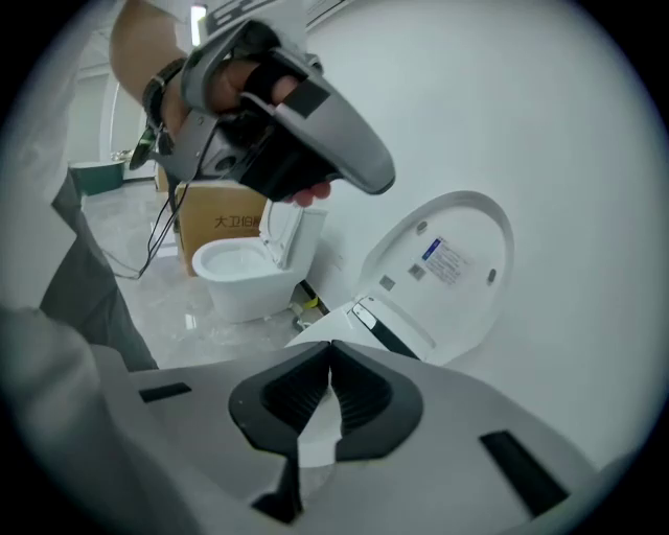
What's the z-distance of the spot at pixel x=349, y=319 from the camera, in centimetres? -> 54.7
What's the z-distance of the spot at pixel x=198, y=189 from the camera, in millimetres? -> 688
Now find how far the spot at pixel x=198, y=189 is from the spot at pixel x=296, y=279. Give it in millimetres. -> 786
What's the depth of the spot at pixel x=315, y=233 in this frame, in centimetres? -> 74.4
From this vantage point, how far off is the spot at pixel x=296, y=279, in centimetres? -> 86.5
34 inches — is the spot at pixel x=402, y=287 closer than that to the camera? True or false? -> True.
